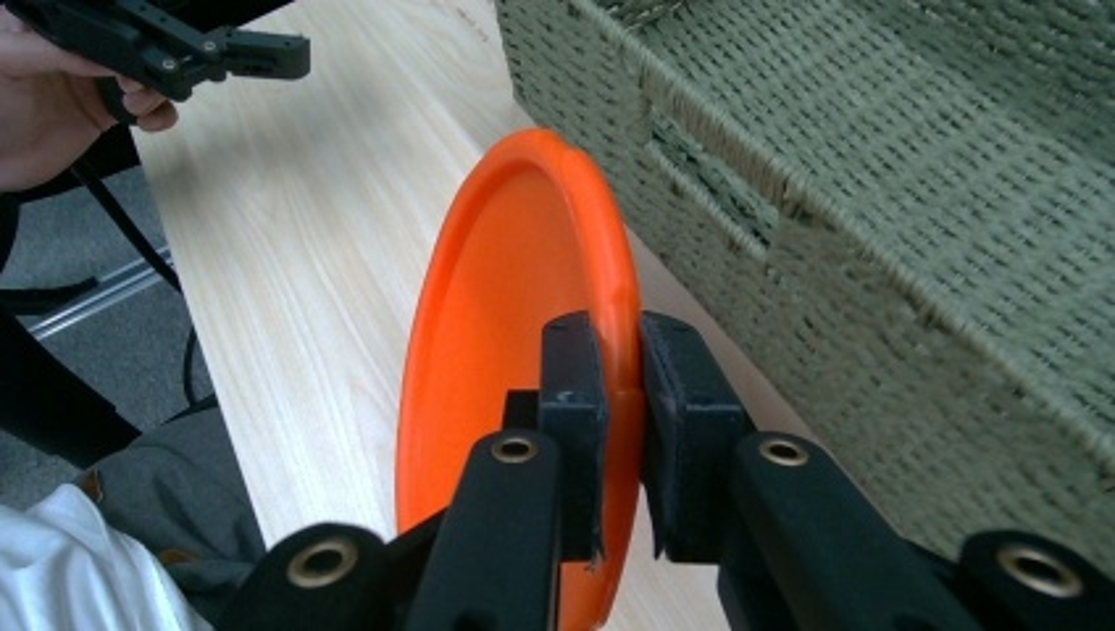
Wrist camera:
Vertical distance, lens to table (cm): 27.9
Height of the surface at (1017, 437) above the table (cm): 10.2
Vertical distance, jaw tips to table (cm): 17.6
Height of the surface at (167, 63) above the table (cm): 11.3
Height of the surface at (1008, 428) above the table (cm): 10.2
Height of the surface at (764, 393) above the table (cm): 0.0
